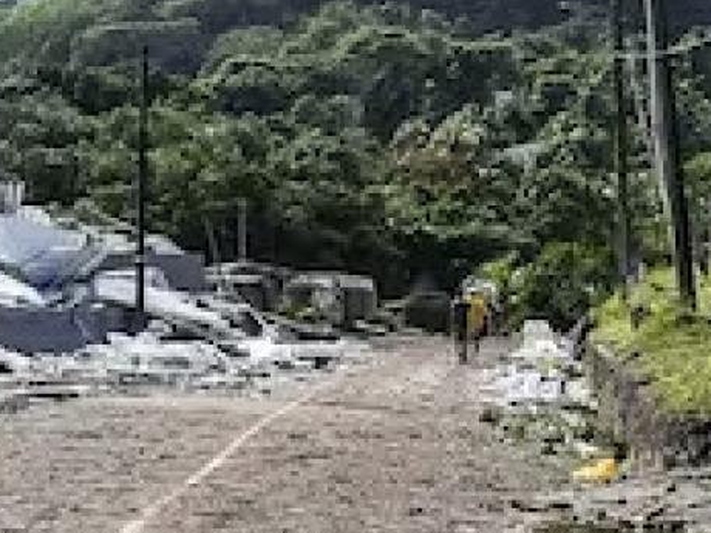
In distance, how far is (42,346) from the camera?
165 feet

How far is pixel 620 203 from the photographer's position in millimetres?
57682

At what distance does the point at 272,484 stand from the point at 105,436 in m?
6.71

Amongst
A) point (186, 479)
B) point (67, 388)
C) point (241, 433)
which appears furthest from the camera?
point (67, 388)

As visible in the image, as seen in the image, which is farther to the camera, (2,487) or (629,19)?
(629,19)

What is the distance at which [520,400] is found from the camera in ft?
120

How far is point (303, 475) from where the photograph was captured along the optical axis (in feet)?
67.0

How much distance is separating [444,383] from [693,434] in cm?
2257

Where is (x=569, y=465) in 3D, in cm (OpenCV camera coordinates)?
(230, 214, 2394)

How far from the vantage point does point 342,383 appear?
43.3 meters

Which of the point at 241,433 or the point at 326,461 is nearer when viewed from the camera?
the point at 326,461

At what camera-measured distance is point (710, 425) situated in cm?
2065

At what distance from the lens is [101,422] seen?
2834 cm

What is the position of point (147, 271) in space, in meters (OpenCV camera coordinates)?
(-6.01, 0.13, 64.30)

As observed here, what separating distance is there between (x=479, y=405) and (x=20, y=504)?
18.9 metres

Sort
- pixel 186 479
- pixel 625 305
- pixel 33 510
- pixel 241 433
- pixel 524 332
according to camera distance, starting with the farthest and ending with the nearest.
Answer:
pixel 524 332 > pixel 625 305 > pixel 241 433 > pixel 186 479 > pixel 33 510

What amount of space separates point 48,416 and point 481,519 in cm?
1347

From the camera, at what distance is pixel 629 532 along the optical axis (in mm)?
16026

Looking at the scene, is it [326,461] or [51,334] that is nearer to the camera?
[326,461]

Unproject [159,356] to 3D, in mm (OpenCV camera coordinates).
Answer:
(-4441, 2034, 50545)

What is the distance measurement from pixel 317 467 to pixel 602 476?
2.73 metres

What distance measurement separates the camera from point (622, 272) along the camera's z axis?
62.9 m

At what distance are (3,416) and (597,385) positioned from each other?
9716 millimetres
